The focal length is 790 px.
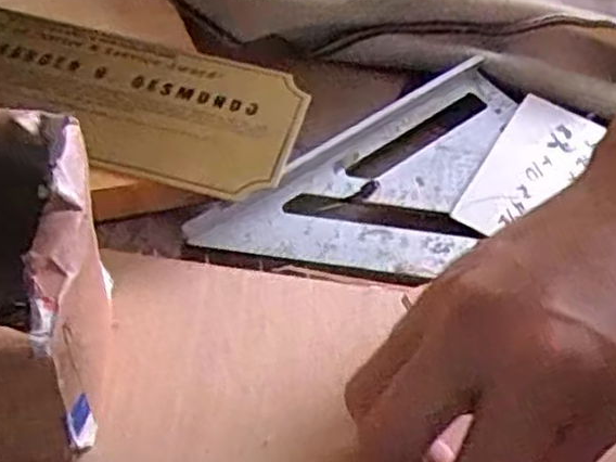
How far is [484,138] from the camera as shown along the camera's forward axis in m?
0.385

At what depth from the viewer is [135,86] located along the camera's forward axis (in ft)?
1.205

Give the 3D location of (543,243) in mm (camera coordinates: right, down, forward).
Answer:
(72, 4, 244)

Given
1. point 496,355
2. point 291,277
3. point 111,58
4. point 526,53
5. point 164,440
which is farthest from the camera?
point 526,53

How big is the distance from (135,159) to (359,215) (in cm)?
10.1

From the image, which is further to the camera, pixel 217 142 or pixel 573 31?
pixel 573 31

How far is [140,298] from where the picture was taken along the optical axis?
31.1 centimetres

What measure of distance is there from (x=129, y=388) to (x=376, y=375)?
0.318 feet

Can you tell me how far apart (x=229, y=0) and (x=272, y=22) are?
0.080 feet

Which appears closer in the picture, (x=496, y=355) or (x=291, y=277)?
(x=496, y=355)

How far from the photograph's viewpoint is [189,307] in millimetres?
312

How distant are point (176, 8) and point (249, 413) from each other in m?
0.224

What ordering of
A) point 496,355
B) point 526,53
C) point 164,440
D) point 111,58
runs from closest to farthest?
point 496,355
point 164,440
point 111,58
point 526,53

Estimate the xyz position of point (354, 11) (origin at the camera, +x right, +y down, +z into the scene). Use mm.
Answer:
(23, -112, 410)

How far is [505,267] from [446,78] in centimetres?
17.7

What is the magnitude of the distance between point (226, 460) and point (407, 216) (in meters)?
0.138

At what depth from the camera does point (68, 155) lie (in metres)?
0.241

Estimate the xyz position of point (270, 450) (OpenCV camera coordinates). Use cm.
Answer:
(-1.3, 7.8, 27.8)

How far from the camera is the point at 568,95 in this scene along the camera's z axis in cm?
41.0

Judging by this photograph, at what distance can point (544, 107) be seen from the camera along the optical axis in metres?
0.403

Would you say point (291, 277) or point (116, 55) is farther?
point (116, 55)

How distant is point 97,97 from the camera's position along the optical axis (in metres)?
0.360

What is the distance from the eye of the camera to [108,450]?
0.887 feet
